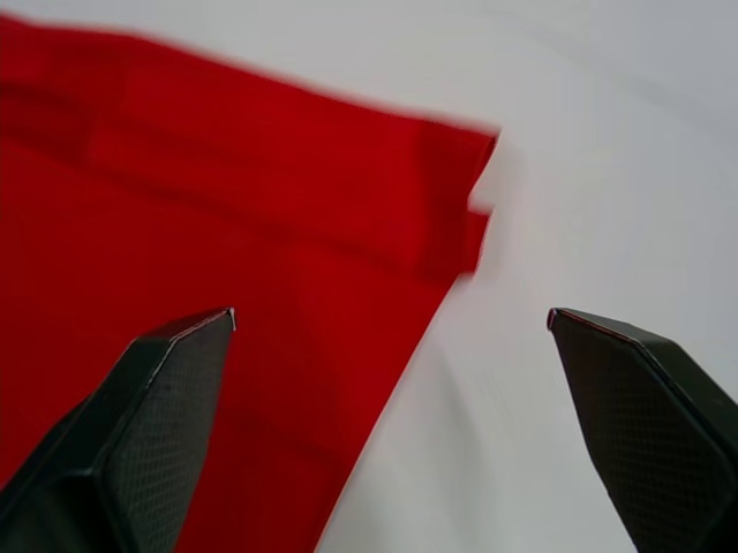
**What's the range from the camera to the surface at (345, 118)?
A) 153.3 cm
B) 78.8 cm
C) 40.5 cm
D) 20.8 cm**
D

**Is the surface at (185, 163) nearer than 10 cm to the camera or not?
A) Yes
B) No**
B

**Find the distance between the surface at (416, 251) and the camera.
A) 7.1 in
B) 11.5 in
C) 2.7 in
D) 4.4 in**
A

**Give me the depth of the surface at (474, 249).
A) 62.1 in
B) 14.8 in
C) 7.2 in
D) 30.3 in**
C

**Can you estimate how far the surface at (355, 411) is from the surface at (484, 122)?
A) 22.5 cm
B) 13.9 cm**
B

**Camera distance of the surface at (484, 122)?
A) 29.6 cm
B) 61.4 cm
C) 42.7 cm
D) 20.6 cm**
D

